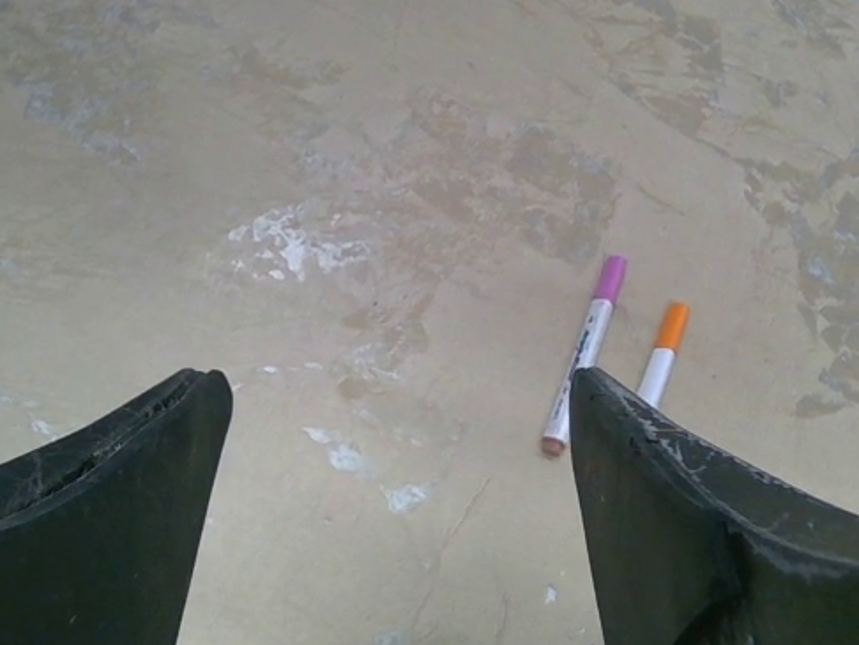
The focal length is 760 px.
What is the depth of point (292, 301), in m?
0.41
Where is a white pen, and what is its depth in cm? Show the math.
Position in the image: (614, 271)
Edge pixels: (549, 456), (618, 257)
Size in pixels = sqrt((618 - 549)**2 + (456 - 257)**2) = 211 px
Physical size ~ 12.4 cm
Depth = focal length * physical size / size in pixels = 760 * 12.4 / 211 = 44.7 cm
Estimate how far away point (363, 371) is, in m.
0.41
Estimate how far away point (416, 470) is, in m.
0.39
